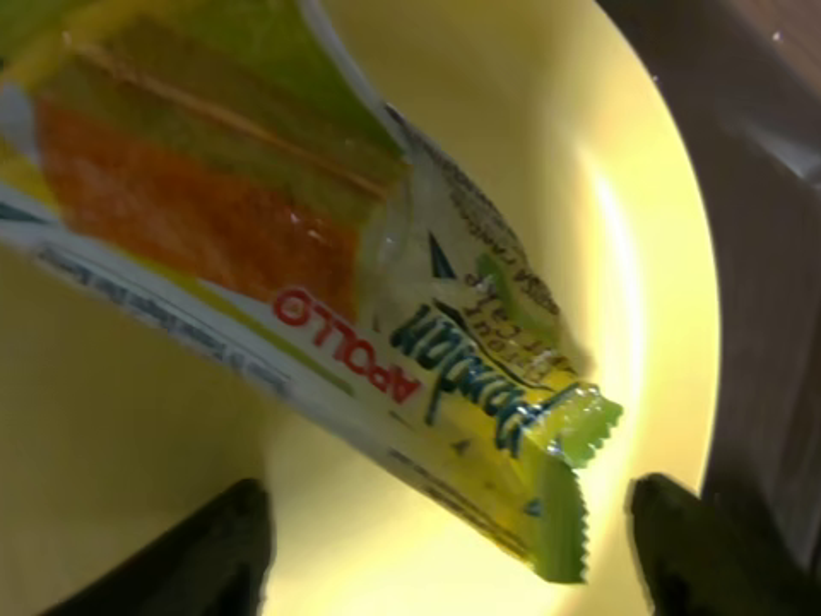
what sideways direction should the snack wrapper move in to be centred in the image horizontally?
A. left
B. right
Answer: B
In the camera image, is the snack wrapper up or down from the yellow plate near [74, 430]?
A. up
B. down
Answer: A
gripper stays still: does the yellow plate near [74, 430] need to go right to line up with it?
A. No
B. Yes
Answer: B
